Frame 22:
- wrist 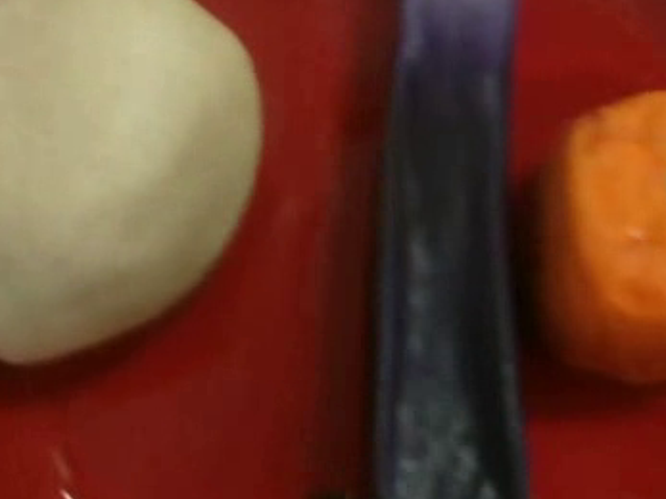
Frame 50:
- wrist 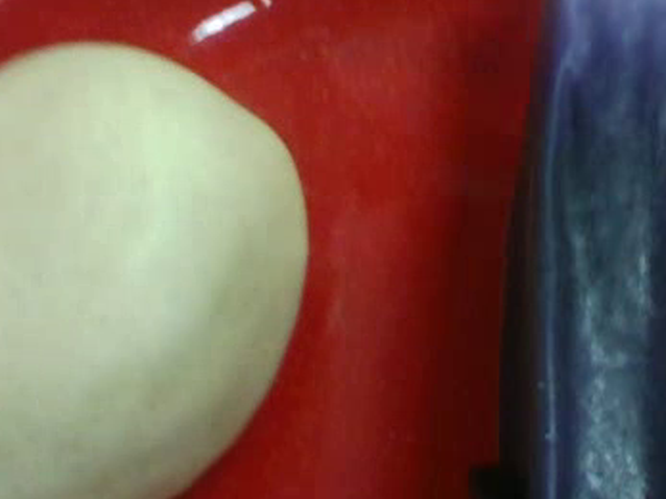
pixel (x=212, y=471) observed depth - 23.7 cm
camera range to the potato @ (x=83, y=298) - 19.0 cm
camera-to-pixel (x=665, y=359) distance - 16.2 cm
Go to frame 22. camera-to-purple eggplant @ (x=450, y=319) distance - 24.9 cm
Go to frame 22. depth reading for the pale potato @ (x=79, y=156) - 24.8 cm
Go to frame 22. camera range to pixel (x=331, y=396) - 28.6 cm
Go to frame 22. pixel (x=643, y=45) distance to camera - 29.9 cm
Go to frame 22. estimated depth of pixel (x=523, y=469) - 24.2 cm
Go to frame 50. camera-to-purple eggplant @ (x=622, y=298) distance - 16.6 cm
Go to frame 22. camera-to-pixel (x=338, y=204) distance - 30.0 cm
